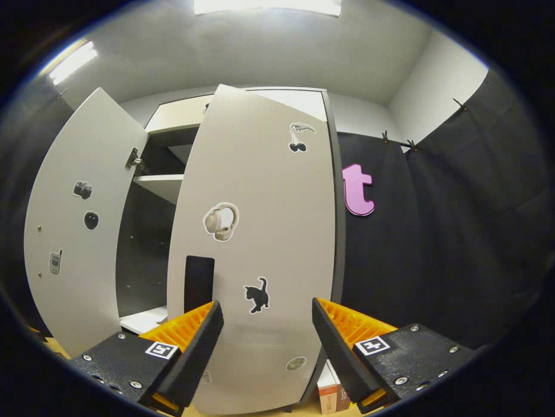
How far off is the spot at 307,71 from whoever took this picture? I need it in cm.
146.6

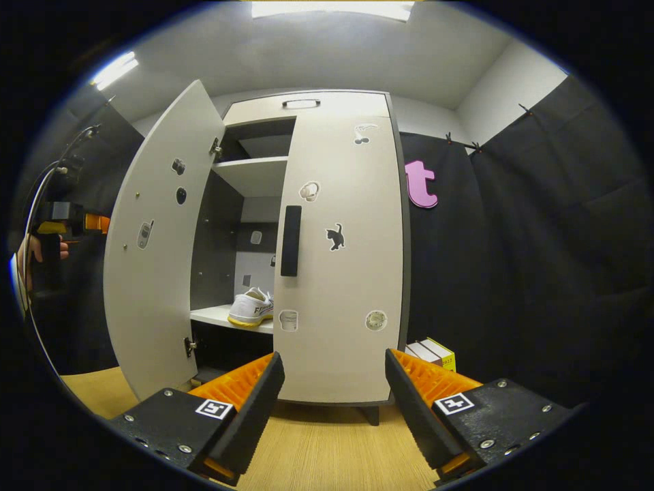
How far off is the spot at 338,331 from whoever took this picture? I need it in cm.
40.5

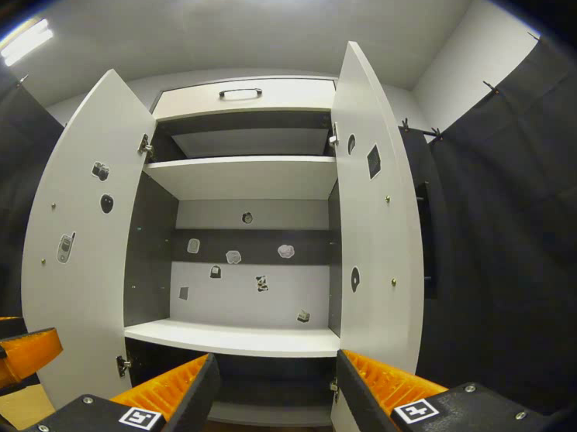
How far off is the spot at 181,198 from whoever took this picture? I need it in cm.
79.9

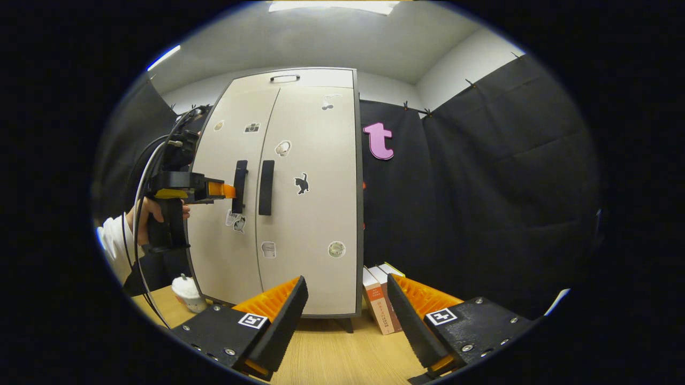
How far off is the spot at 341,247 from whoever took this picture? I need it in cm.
41.6

